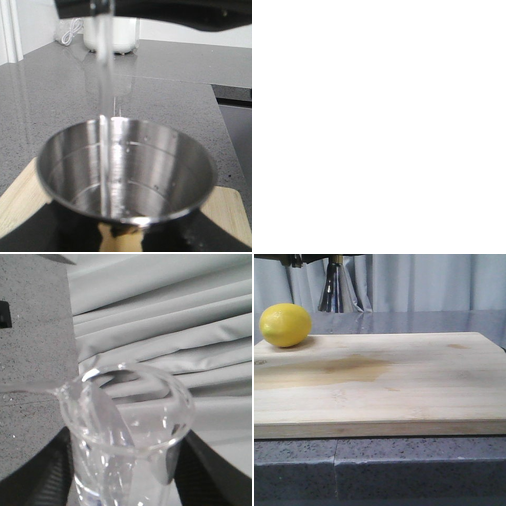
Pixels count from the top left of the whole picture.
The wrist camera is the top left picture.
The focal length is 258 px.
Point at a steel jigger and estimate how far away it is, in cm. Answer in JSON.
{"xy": [126, 174], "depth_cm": 14.5}
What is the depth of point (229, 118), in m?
0.777
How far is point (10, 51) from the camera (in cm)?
82.2
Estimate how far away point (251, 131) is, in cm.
78.1
